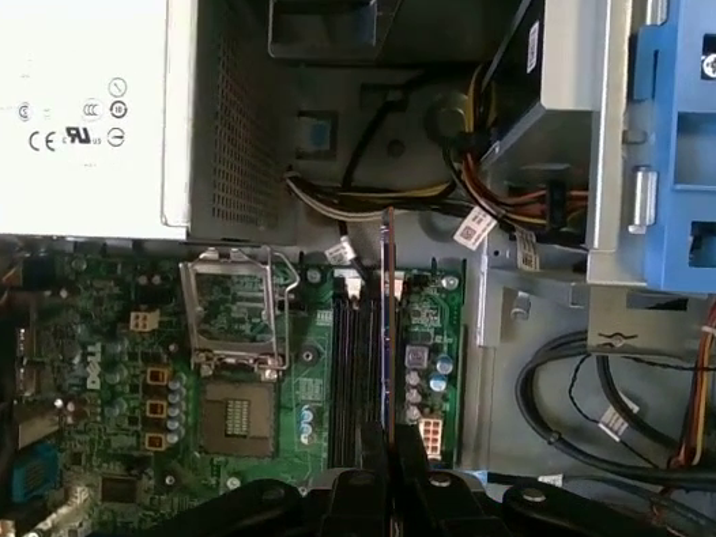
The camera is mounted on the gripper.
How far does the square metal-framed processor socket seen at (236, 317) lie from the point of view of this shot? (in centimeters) I'd say 29.2 cm.
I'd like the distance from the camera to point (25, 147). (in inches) 5.8 in, roughly.
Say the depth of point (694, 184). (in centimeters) Estimated at 12.9 cm.
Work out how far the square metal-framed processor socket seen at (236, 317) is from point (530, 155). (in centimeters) It's about 17.4 cm.
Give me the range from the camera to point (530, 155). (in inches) 7.7 in, roughly.
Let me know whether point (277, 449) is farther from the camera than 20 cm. yes
